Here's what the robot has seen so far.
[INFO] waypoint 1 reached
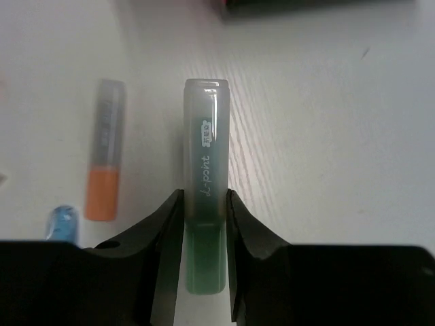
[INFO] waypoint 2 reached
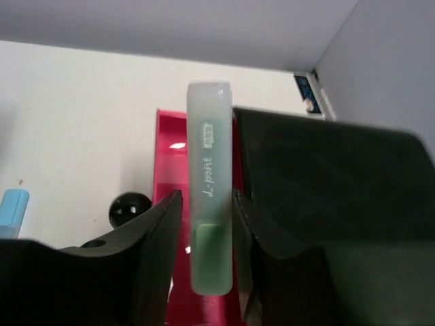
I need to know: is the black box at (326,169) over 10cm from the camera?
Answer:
Yes.
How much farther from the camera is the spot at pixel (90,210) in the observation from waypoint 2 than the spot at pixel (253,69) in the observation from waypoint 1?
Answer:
9cm.
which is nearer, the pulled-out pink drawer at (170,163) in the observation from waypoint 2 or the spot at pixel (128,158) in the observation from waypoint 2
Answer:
The pulled-out pink drawer at (170,163) in the observation from waypoint 2.
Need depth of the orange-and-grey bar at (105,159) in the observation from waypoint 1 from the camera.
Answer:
22cm.
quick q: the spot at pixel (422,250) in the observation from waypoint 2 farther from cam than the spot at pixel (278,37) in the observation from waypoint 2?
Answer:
No.
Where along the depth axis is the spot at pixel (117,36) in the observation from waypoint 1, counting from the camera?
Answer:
23cm.
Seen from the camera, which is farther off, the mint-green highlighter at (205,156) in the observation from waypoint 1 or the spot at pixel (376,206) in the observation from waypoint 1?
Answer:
The spot at pixel (376,206) in the observation from waypoint 1.
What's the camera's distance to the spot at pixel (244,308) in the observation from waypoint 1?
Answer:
7cm.
